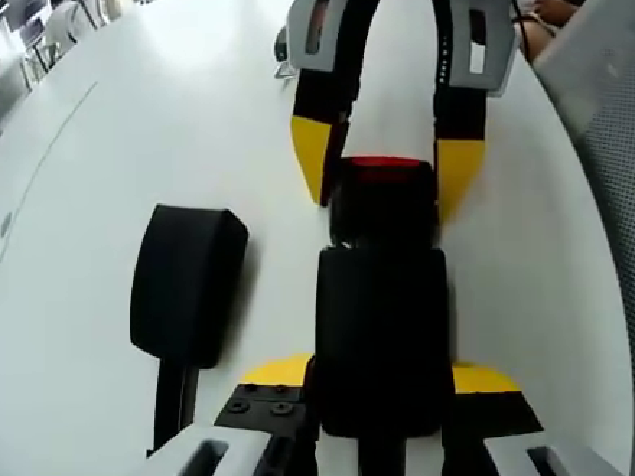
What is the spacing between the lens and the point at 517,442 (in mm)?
48

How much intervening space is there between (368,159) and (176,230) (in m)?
0.100

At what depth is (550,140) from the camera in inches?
6.49

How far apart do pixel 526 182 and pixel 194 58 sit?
338 millimetres

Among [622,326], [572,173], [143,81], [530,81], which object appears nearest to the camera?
[622,326]

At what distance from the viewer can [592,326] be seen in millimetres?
108

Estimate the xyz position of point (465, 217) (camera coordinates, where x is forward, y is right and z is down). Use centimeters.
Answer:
(15.0, 7.9, -1.1)

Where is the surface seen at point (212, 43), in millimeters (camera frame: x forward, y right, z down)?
(288, -132, -217)

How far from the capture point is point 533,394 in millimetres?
103

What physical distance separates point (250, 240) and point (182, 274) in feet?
0.149

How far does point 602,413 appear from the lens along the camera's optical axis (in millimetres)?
86

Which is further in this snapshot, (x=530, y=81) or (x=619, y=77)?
(x=530, y=81)

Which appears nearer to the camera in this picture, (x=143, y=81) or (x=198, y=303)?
(x=198, y=303)

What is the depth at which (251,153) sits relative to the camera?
0.191 meters

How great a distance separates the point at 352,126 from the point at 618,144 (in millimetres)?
200

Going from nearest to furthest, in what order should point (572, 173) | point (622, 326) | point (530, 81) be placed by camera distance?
point (622, 326) → point (572, 173) → point (530, 81)

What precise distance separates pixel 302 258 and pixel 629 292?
8.42 inches

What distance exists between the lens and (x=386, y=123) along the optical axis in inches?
7.39

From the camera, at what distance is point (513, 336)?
0.118 metres

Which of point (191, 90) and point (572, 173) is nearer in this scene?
point (572, 173)

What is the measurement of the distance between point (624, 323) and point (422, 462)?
136 millimetres

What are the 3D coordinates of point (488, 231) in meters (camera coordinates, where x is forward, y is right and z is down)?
(0.144, 0.090, -0.002)

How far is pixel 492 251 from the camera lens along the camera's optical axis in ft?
0.454
